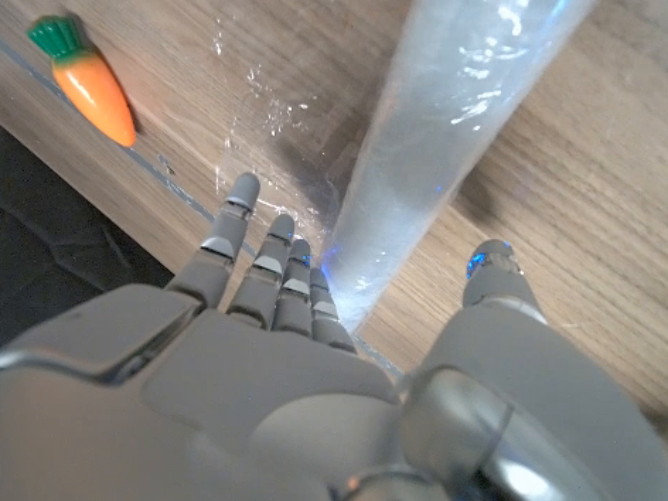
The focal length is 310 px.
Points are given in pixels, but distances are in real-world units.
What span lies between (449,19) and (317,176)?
0.417ft

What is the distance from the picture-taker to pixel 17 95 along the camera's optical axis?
418mm

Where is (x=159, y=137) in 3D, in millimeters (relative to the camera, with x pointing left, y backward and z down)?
(160, -287, -95)

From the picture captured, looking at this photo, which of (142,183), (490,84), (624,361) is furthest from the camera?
(142,183)

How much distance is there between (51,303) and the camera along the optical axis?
0.478 metres

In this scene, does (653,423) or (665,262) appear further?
(653,423)

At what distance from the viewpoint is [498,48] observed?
0.082 metres

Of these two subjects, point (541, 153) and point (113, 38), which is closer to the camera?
point (541, 153)

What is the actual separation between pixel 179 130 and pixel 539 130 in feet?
0.834

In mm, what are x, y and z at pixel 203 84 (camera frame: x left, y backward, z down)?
(88, -212, -103)

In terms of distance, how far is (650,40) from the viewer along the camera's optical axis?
98mm

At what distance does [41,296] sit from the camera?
0.477 m

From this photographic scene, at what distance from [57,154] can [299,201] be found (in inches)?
19.43

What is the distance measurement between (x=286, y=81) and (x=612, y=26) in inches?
5.32

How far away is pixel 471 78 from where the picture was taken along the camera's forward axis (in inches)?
3.44

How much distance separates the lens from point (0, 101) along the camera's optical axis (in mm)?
472

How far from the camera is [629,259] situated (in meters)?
0.137

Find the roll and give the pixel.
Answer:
(433, 164)
